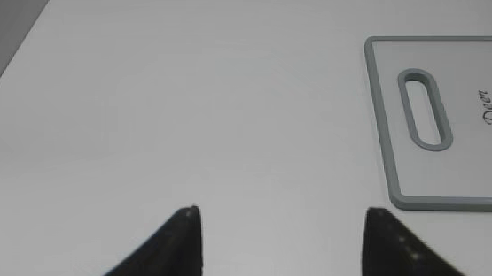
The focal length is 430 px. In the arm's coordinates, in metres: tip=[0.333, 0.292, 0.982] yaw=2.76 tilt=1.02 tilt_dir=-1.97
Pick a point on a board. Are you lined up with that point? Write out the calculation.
Board: at (391, 183)
Going straight down, the gripper lands: below the image
Offset right in the image ≈ 0.110 m
Offset up in the image ≈ 0.154 m
Image right, in the arm's axes = (cos(yaw), sin(yaw)) = (cos(2.76), sin(2.76)) = (-0.928, 0.372)
Image up, in the arm's axes = (-sin(yaw), cos(yaw)) = (-0.372, -0.928)
Move = offset right · image right + offset up · image up = 0.110 · (-0.928, 0.372) + 0.154 · (-0.372, -0.928) = (-0.159, -0.102) m
Target = tip + move = (0.333, 0.292) + (-0.159, -0.102) = (0.174, 0.190) m
Length of the move = √((-0.159)² + (-0.102)²) = 0.189 m
Lined up (within 0.02 m)? 0.189 ≥ 0.02, so no
